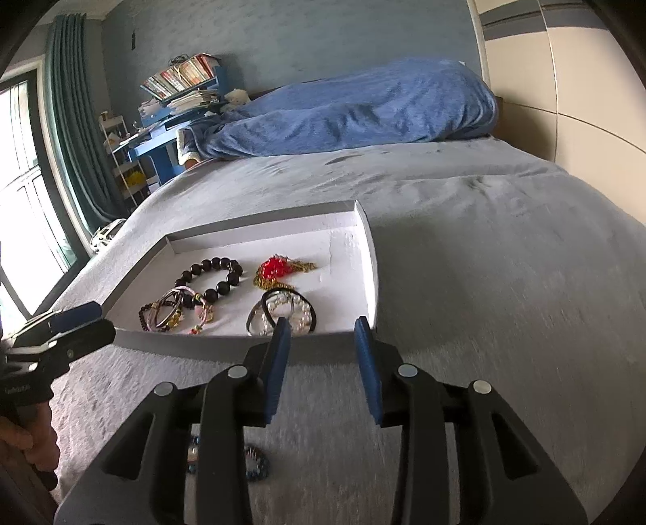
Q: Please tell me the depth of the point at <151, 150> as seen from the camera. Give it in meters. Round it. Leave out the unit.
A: 1.32
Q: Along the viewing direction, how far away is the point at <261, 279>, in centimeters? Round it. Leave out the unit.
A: 25
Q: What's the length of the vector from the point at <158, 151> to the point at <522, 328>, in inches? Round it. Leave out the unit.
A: 88
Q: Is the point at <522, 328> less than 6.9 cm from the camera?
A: No
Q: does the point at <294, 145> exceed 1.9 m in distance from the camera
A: No
